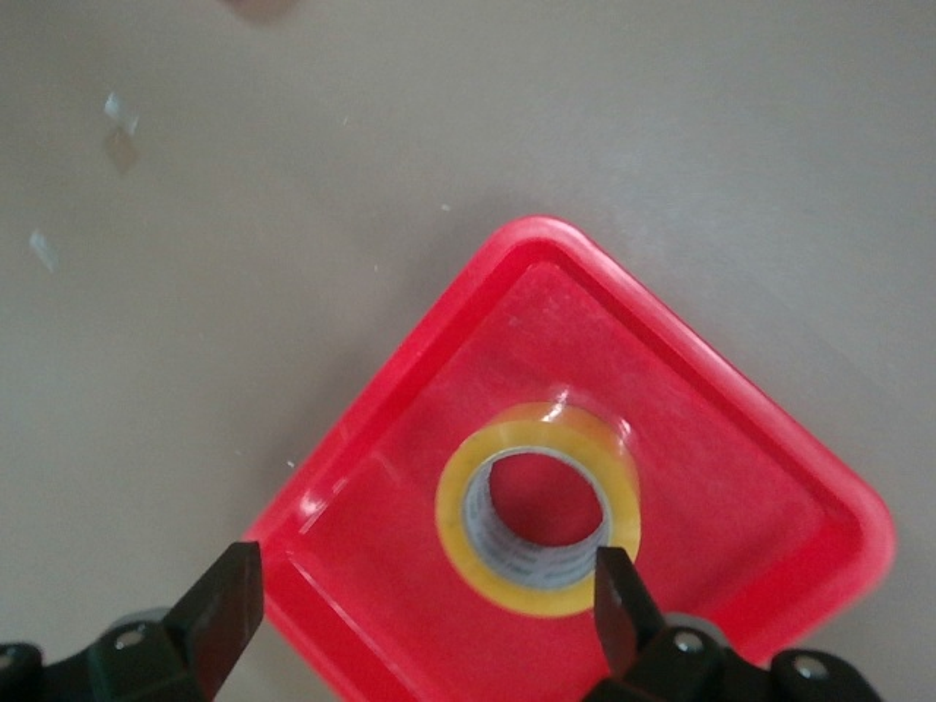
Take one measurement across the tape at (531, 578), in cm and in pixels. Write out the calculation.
Actual span ≈ 11.0 cm
Opposite edges: (436, 510), (638, 510)
Span in pixels = 638 - 436 = 202 px
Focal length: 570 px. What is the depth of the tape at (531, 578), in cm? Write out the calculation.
Distance from the camera = focal length · actual span / span in pixels = 570 · 11.0 / 202 = 31.0 cm
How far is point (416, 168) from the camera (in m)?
0.35
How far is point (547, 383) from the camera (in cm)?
34.4
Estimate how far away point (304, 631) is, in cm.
38.7
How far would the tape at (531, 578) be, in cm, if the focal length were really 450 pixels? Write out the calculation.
Distance from the camera = focal length · actual span / span in pixels = 450 · 11.0 / 202 = 24.5 cm
